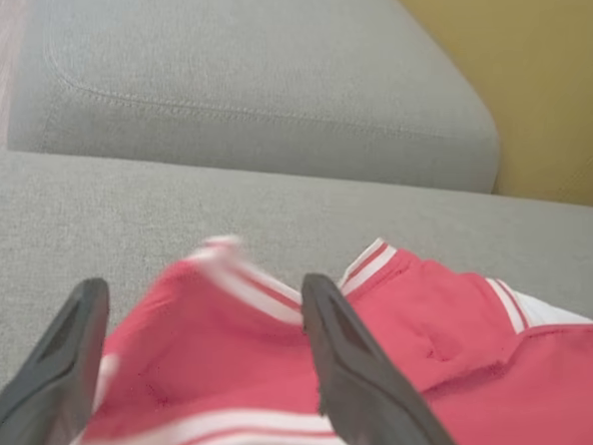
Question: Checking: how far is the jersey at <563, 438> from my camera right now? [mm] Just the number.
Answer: 241

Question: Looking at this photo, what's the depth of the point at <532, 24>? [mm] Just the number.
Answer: 671

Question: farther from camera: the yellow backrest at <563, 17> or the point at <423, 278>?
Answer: yellow backrest at <563, 17>

